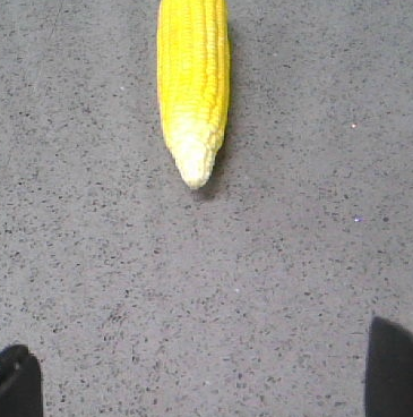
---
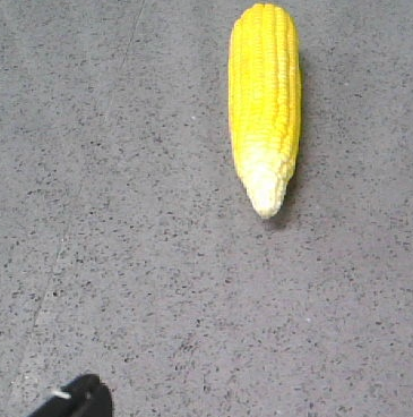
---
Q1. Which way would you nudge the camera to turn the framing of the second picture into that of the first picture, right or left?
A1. Right

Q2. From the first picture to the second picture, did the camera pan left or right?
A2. Left

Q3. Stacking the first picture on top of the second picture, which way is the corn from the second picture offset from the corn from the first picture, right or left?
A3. Right

